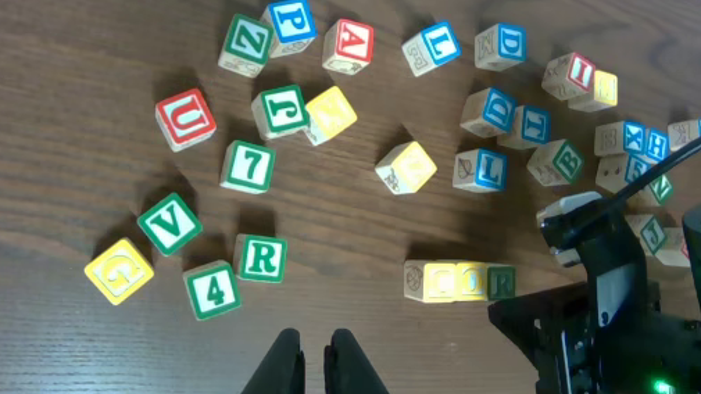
> How far does the pale numbered cube at pixel (407, 167) lie from the point of view of this shot?
Approx. 35.0 centimetres
> Before I do anything, I need to know how wide the yellow block at pixel (120, 271) is.
Approx. 3.1 centimetres
> How wide must the gripper open to fit around the yellow-faced cube at pixel (332, 115)?
Approx. 3.5 centimetres
> Would you mind estimating how wide the pale numbered cube at pixel (407, 167) is?
Approx. 3.9 centimetres
> Where along the depth axis is the yellow block at pixel (120, 271), counting from the camera?
Approx. 27.6 centimetres
